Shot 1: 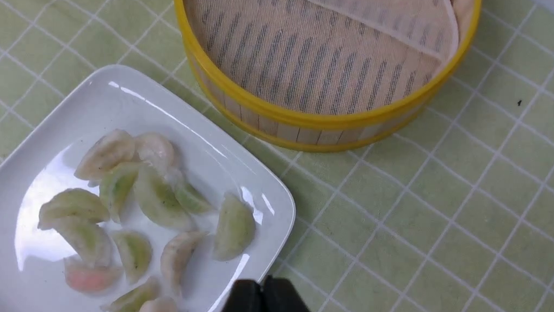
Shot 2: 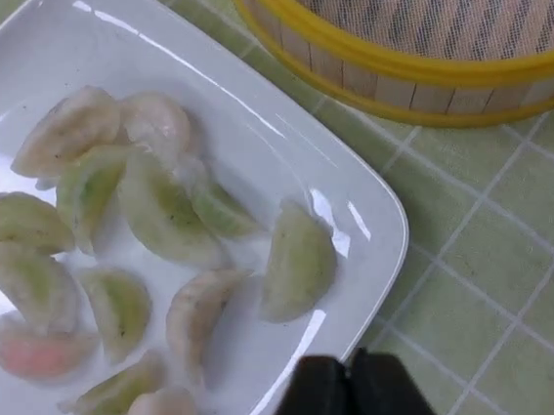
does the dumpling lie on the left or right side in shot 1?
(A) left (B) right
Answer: A
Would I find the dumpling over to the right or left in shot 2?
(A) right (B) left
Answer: B
